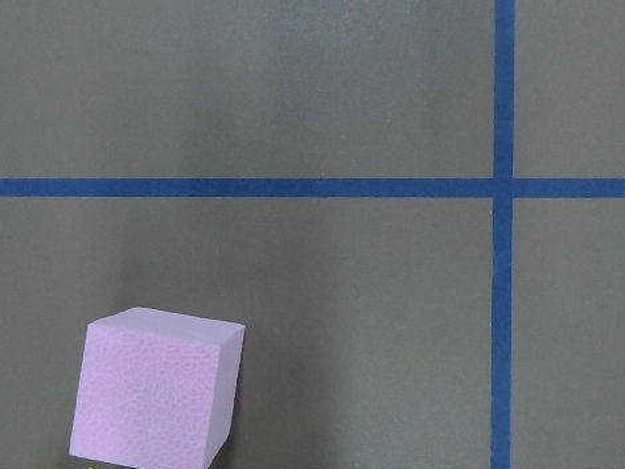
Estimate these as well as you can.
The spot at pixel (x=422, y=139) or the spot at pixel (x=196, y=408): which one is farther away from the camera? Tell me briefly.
The spot at pixel (x=422, y=139), it's more distant.
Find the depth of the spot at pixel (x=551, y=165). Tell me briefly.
Close to 319mm.
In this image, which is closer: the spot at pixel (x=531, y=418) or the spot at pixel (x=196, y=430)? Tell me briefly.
The spot at pixel (x=196, y=430), by the look of it.
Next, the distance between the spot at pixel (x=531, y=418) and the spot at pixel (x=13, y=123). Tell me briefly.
~322mm
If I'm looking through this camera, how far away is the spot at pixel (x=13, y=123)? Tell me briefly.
About 335mm.
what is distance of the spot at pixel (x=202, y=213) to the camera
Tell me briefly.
330mm, roughly.
